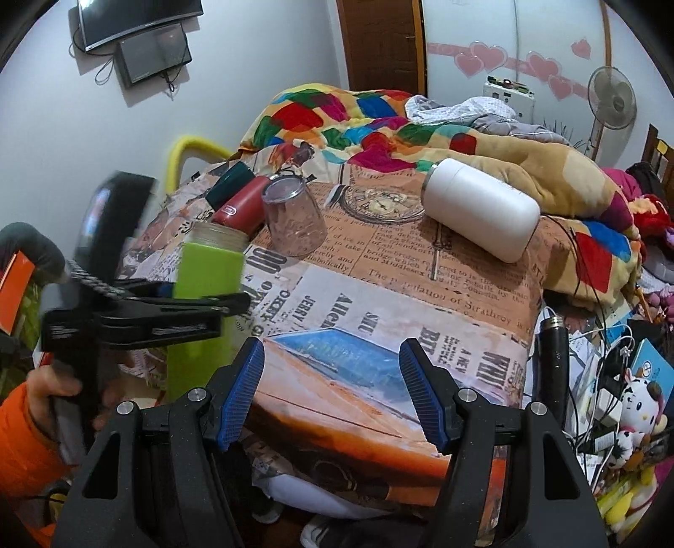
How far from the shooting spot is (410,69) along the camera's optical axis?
6.135 feet

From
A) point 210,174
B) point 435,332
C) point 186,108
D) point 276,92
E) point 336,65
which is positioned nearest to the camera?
point 435,332

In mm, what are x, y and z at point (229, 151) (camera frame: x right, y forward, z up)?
(-621, 1407, 802)

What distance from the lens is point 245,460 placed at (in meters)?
0.324

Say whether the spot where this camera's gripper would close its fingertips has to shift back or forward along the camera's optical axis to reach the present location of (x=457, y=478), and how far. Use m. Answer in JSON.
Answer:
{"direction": "back", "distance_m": 0.087}

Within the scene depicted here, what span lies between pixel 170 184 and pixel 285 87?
1.264m

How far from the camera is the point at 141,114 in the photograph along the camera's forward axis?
0.851m

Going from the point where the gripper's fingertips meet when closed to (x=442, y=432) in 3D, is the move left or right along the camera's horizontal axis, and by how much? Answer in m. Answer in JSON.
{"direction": "right", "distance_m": 0.033}

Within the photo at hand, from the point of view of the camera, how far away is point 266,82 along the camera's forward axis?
4.865ft

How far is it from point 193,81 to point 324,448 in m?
1.696

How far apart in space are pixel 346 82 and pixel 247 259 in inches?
115.06

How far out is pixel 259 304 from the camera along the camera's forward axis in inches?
11.45

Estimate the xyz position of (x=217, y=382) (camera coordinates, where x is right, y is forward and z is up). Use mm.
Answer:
(-39, 81, -36)

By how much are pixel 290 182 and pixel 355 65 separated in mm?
2841

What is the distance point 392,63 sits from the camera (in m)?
1.902

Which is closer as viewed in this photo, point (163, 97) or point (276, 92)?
point (163, 97)

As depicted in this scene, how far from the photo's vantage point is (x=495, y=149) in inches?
20.33

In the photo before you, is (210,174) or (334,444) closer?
(334,444)

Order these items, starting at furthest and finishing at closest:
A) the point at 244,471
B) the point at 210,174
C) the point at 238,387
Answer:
the point at 210,174
the point at 244,471
the point at 238,387

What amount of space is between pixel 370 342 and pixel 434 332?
0.208 ft

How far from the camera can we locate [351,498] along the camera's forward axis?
24.7 cm

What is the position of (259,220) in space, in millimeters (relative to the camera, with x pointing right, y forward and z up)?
(-99, 356, 83)

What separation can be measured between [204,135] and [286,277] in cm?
145.8

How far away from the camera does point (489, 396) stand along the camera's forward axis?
0.181 meters

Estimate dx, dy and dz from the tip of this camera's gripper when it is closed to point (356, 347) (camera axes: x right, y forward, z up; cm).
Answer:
(2.5, 11.0, -2.8)

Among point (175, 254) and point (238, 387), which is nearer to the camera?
point (238, 387)

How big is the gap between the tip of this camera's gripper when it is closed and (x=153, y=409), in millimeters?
88
